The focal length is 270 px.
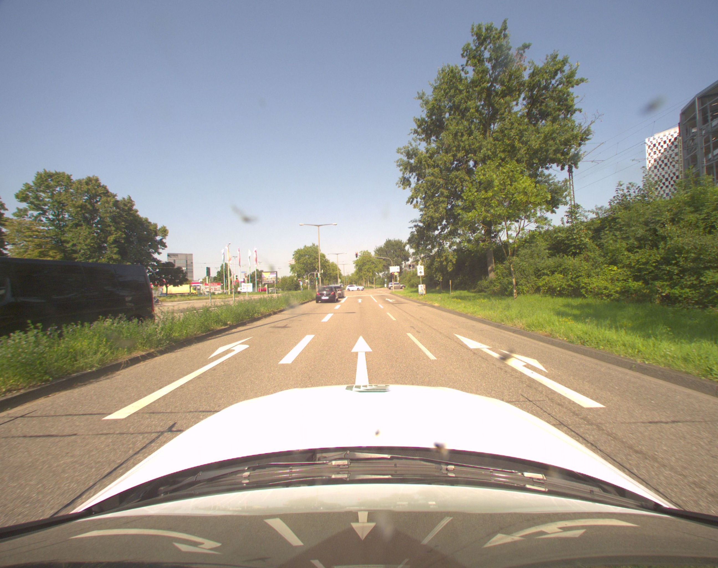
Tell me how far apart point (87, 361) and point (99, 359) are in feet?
0.54

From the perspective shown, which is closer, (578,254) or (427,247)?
(578,254)

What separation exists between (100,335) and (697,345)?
11175 millimetres

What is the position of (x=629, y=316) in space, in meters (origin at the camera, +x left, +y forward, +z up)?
(-7.96, 8.05, -0.99)

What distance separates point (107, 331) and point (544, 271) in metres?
20.8

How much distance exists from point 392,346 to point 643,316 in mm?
7742

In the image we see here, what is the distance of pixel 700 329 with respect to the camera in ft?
20.4

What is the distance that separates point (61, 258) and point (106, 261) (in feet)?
22.3

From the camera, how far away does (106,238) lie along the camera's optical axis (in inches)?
1802

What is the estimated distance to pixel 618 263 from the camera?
13.5 metres

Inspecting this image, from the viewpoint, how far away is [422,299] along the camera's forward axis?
2118 cm

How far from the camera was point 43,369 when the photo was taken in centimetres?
408

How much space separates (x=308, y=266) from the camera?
78624mm

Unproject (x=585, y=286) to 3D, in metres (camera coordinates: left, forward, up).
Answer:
(-10.50, 12.74, -0.22)

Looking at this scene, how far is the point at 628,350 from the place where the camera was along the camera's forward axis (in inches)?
194

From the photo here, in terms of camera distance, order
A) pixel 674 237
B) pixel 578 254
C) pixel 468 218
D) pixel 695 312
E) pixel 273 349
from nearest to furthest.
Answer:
pixel 273 349 → pixel 695 312 → pixel 674 237 → pixel 468 218 → pixel 578 254

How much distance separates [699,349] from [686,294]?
6.38m

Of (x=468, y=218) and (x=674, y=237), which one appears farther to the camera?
(x=468, y=218)

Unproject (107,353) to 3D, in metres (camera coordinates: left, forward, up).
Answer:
(4.88, 5.12, -1.34)

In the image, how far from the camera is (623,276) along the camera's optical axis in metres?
11.6

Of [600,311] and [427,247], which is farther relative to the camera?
[427,247]

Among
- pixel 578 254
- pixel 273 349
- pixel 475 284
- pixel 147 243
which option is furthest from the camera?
pixel 147 243

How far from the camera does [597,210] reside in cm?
1785
